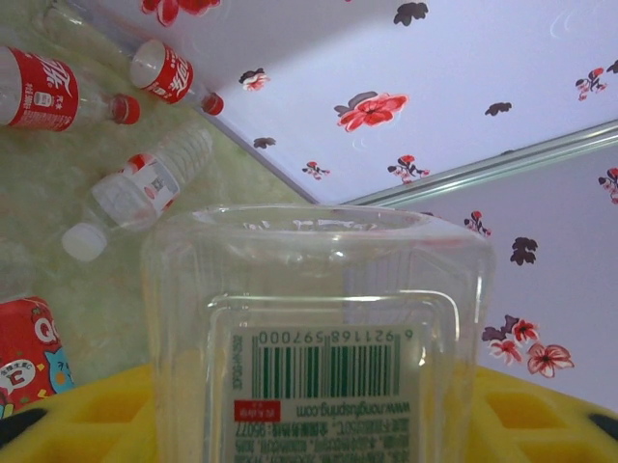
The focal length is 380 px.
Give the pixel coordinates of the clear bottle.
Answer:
(319, 328)

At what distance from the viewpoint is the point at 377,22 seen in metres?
0.487

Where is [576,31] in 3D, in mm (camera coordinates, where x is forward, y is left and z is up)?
(517, -368, 275)

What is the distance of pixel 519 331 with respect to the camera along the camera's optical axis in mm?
687

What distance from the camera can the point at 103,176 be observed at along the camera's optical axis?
40.3cm

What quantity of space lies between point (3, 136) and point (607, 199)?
88.5 centimetres

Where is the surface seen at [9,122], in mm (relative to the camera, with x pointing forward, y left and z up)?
(302, 241, 87)

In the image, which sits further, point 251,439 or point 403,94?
point 403,94

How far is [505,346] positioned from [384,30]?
0.577 meters

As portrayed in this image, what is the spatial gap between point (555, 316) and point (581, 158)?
0.310 m

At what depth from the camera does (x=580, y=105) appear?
0.651m

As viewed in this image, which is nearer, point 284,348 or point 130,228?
point 284,348

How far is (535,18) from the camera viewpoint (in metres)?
0.496

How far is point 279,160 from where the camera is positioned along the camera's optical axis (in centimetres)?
74.5

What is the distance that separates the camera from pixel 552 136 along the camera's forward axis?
729 mm

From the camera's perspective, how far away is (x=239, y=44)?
501 millimetres

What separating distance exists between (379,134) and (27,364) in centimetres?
60.8

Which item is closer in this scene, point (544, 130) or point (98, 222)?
point (98, 222)
